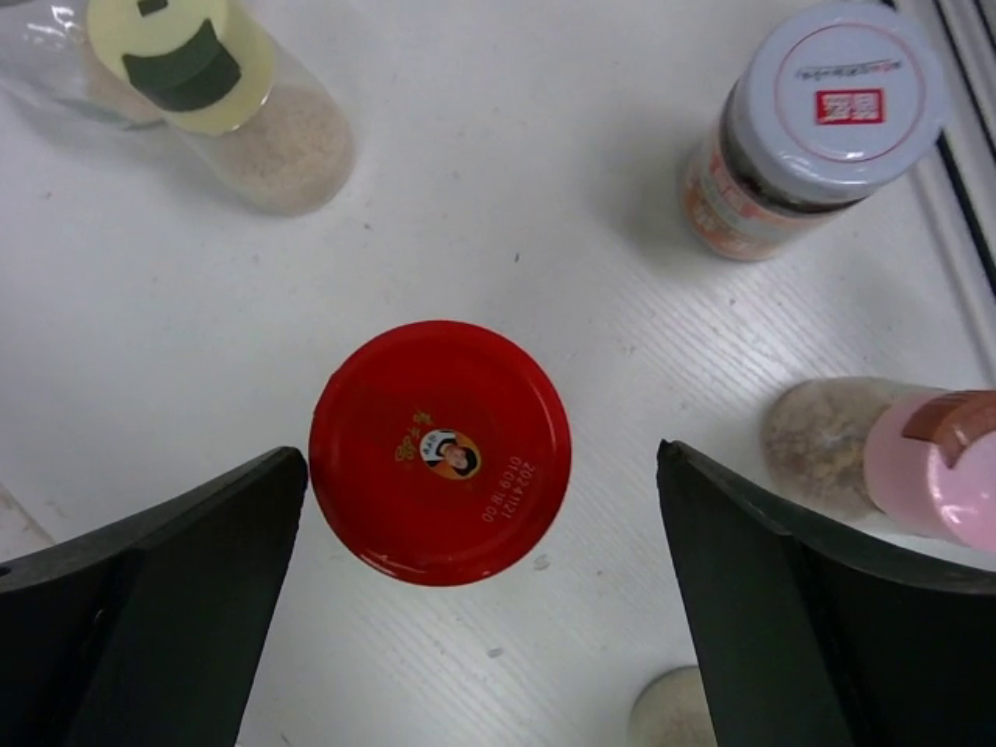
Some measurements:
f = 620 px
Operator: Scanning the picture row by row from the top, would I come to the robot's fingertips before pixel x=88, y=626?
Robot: yes
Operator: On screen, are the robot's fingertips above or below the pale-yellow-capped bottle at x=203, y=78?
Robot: below
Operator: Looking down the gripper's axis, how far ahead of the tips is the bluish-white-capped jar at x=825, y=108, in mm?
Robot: around 107 millimetres
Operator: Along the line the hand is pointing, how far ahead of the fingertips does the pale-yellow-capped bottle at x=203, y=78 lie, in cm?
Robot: around 11.9 centimetres
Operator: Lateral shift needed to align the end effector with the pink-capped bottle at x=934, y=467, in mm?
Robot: 129 millimetres right
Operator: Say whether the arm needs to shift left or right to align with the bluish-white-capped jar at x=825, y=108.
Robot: right
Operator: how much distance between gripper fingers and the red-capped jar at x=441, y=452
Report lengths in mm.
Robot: around 9 millimetres
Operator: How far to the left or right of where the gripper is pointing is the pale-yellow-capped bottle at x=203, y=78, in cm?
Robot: 9.0 centimetres left
